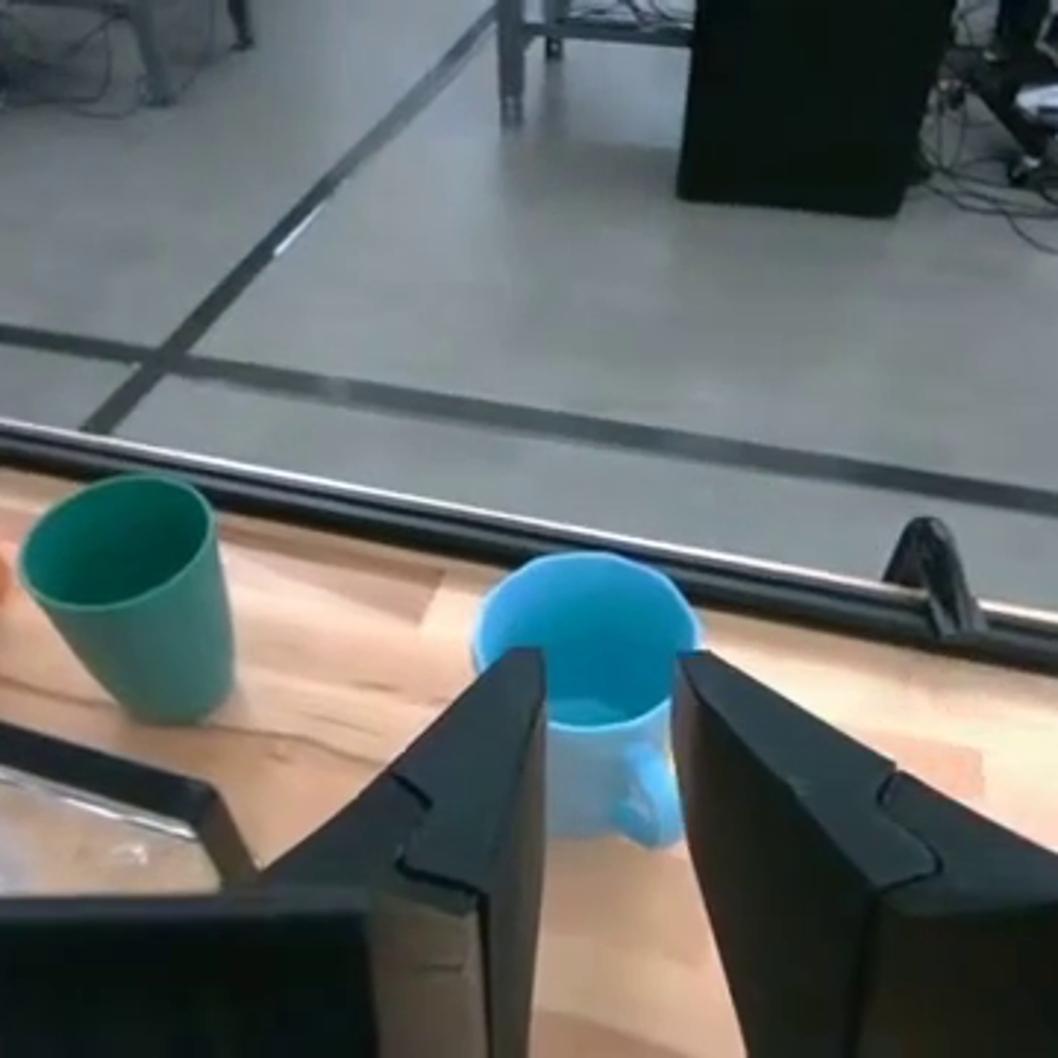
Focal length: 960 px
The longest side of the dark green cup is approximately 11.2 cm.
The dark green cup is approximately 7.2 cm in width.
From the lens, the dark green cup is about 44.1 cm away.
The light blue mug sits 41.1 cm from the camera.
